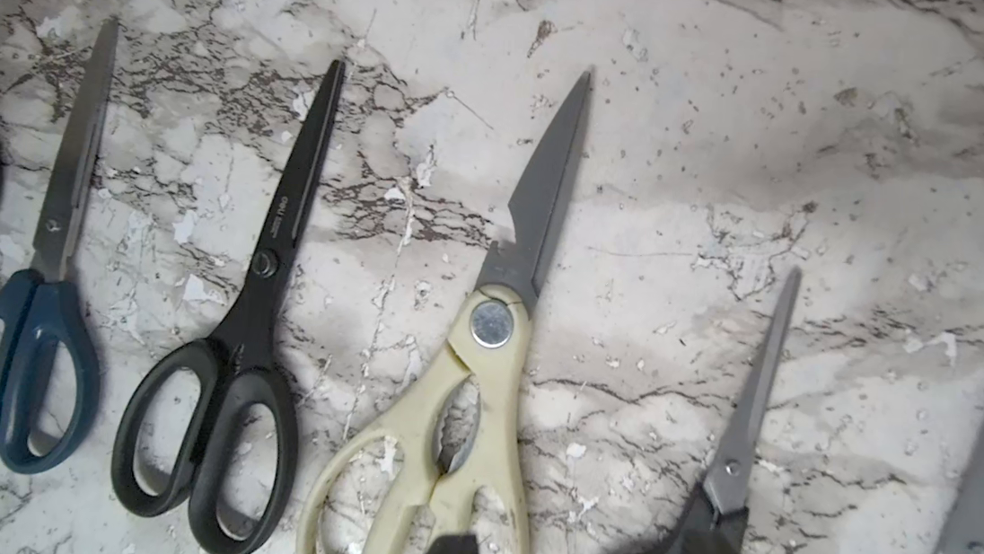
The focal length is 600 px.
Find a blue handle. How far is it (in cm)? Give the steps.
Location: (52, 326)
Edge pixels: (7, 370), (98, 386)
Span in pixels = sqrt((98 - 7)**2 + (386 - 370)**2) = 92 px
Real span ~ 3.6 cm
Depth = focal length * real span / span in pixels = 600 * 3.6 / 92 = 23.5 cm
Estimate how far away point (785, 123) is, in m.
0.201
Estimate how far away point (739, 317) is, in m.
0.202
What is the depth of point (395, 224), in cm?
22.2
